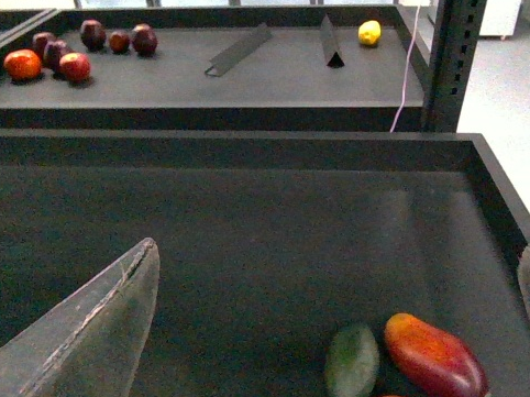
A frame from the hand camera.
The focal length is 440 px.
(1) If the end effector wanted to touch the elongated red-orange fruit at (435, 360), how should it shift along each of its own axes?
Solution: 13.3 centimeters to the right, 34.6 centimeters down, 21.7 centimeters forward
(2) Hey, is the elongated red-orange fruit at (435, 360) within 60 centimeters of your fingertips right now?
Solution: yes
